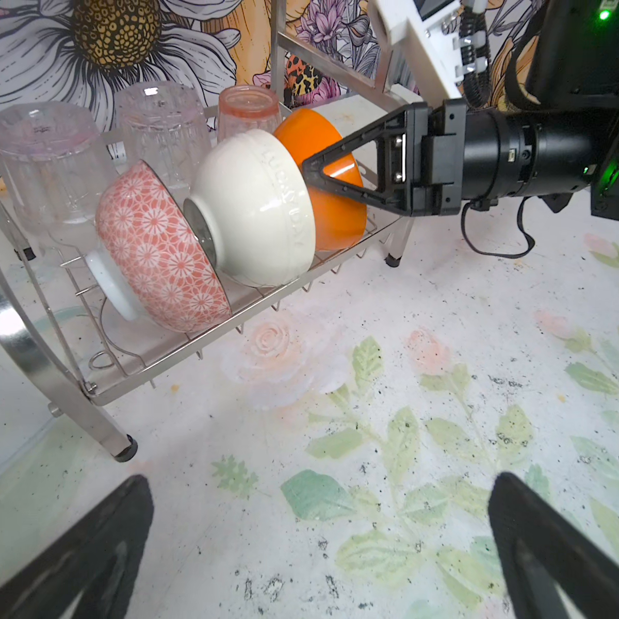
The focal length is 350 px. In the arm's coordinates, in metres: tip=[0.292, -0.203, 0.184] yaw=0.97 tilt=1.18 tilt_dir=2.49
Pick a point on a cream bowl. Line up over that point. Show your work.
Cream bowl: pixel (253, 209)
Spot straight below the gripper: (291, 569)
Gap right in the picture ~ -0.038 m
Gap up in the picture ~ 0.167 m
Picture right, in the arm's axes = (cos(yaw), sin(yaw)) = (cos(0.97), sin(0.97)) = (0.565, 0.825)
Picture up, in the arm's axes = (-sin(yaw), cos(yaw)) = (-0.825, 0.565)
Move = gap right * picture right + gap up * picture up = -0.038 * (0.565, 0.825) + 0.167 * (-0.825, 0.565) = (-0.159, 0.063) m
Target = tip + move = (0.292, -0.203) + (-0.159, 0.063) = (0.133, -0.140) m
Distance to move = sqrt((-0.159)**2 + 0.063**2) = 0.171 m
Lined up before moving (within 0.02 m)? 0.171 >= 0.02, so no
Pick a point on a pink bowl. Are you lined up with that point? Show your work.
Pink bowl: pixel (156, 246)
Spot straight below the gripper: (291, 569)
Gap right in the picture ~ -0.087 m
Gap up in the picture ~ 0.125 m
Picture right, in the arm's axes = (cos(yaw), sin(yaw)) = (cos(0.97), sin(0.97)) = (0.565, 0.825)
Picture up, in the arm's axes = (-sin(yaw), cos(yaw)) = (-0.825, 0.565)
Move = gap right * picture right + gap up * picture up = -0.087 * (0.565, 0.825) + 0.125 * (-0.825, 0.565) = (-0.152, -0.001) m
Target = tip + move = (0.292, -0.203) + (-0.152, -0.001) = (0.140, -0.204) m
Distance to move = sqrt((-0.152)**2 + (-0.001)**2) = 0.152 m
Lined up (within 0.02 m)? 0.152 >= 0.02, so no
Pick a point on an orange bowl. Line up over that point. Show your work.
Orange bowl: pixel (336, 214)
Spot straight below the gripper: (291, 569)
Gap right in the picture ~ 0.021 m
Gap up in the picture ~ 0.200 m
Picture right, in the arm's axes = (cos(yaw), sin(yaw)) = (cos(0.97), sin(0.97)) = (0.565, 0.825)
Picture up, in the arm's axes = (-sin(yaw), cos(yaw)) = (-0.825, 0.565)
Move = gap right * picture right + gap up * picture up = 0.021 * (0.565, 0.825) + 0.200 * (-0.825, 0.565) = (-0.153, 0.130) m
Target = tip + move = (0.292, -0.203) + (-0.153, 0.130) = (0.139, -0.073) m
Distance to move = sqrt((-0.153)**2 + 0.130**2) = 0.201 m
Lined up before moving (within 0.02 m)? 0.201 >= 0.02, so no
